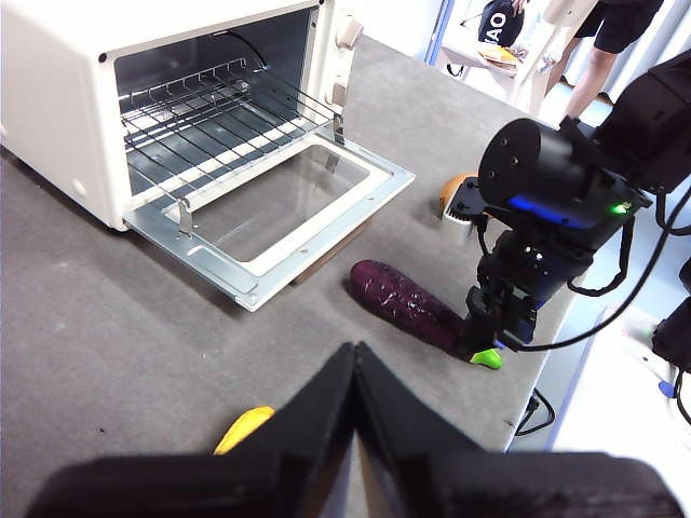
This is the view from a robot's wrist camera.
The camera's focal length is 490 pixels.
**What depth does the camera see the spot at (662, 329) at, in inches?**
approximately 21 inches

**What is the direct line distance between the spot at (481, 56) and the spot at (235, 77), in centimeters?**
approximately 150 centimeters

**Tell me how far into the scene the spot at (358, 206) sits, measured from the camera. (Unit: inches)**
approximately 21 inches

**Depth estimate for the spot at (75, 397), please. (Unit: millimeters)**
approximately 374 millimeters

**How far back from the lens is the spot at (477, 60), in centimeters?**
approximately 191 centimeters

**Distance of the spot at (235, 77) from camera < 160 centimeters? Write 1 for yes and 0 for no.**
1

